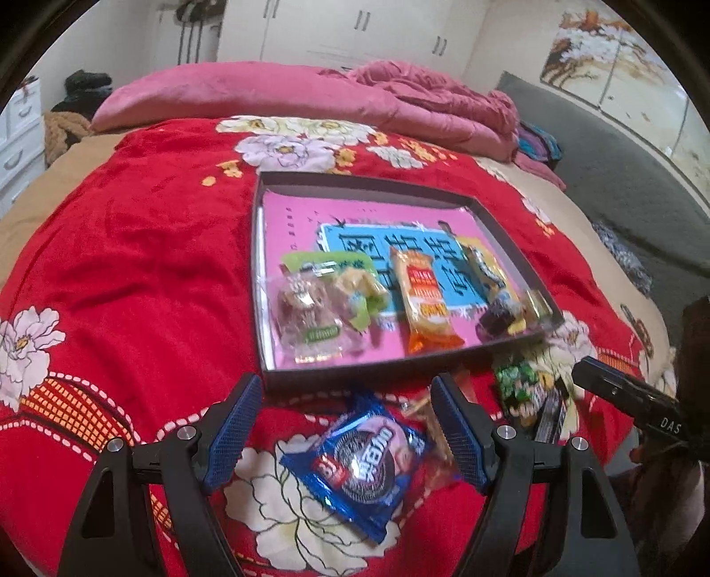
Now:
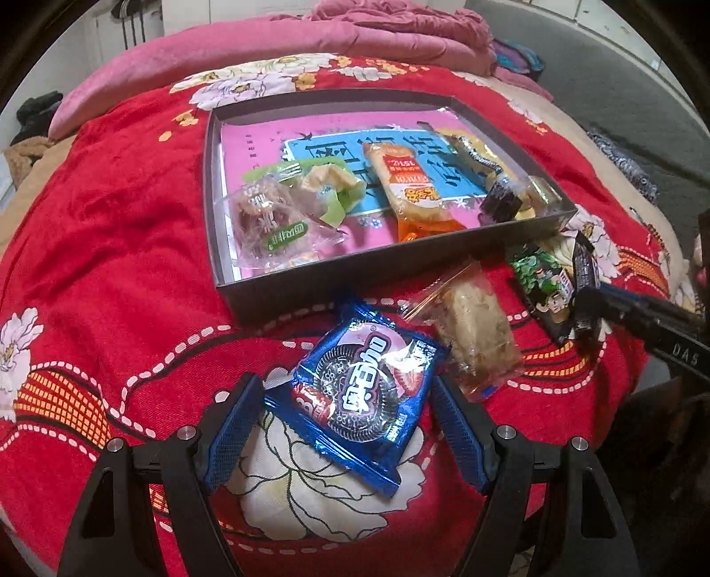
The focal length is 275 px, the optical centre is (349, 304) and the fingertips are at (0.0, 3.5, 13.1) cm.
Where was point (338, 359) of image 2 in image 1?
[355, 440]
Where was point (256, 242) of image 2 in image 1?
[296, 334]
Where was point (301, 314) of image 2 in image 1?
[322, 396]
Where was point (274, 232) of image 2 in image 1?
[313, 329]
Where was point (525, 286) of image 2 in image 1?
[503, 393]
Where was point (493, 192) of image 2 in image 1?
[492, 308]
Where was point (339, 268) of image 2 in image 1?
[361, 370]
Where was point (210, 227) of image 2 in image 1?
[252, 303]
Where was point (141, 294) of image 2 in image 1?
[177, 344]
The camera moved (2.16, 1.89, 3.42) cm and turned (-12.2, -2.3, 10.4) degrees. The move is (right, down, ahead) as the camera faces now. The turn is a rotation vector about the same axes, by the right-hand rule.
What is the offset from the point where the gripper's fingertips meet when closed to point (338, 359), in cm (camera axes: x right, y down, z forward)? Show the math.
In image 1: (355, 440)
Lens distortion: too large to triangulate
Depth ≈ 11.5 cm
Right of the camera = (x - centre x) · depth / focal length = (338 - 349) · 11.5 / 275 = -0.5 cm
Down from the camera = (y - centre y) · depth / focal length = (359 - 304) · 11.5 / 275 = 2.3 cm
From the fingertips = (right, down, depth) - fingertips = (-0.5, 2.3, 11.5) - (0.0, 3.5, 13.1) = (-0.5, -1.2, -1.6) cm
Between the fingers? maybe
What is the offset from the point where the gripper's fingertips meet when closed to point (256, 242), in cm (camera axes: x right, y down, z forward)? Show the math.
In image 1: (296, 334)
Lens distortion: too large to triangulate
Depth ≈ 13.2 cm
Right of the camera ≈ -4.8 cm
Down from the camera ≈ -3.2 cm
From the fingertips = (right, down, depth) - fingertips = (-4.8, -3.2, 13.2) - (0.0, 3.5, 13.1) = (-4.8, -6.7, 0.1) cm
Between the fingers? no
